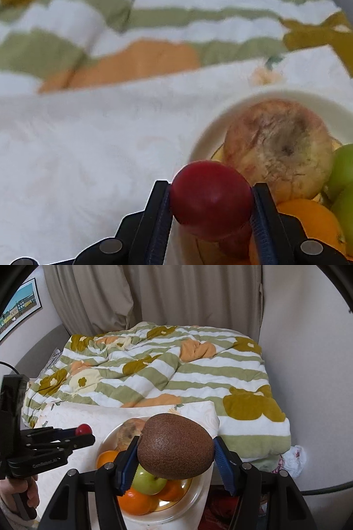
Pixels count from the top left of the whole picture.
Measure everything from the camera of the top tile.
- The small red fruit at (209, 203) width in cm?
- 3.2 cm.
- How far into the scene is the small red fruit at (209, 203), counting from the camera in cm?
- 10.2 cm.
